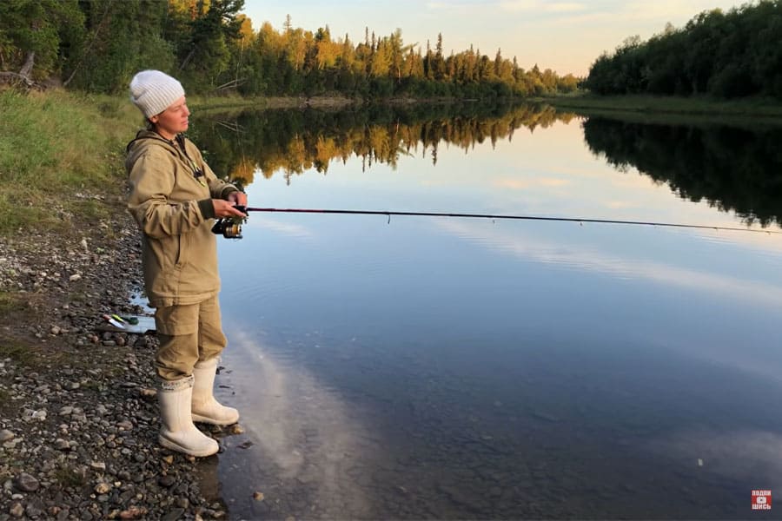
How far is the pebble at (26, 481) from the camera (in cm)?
332.8
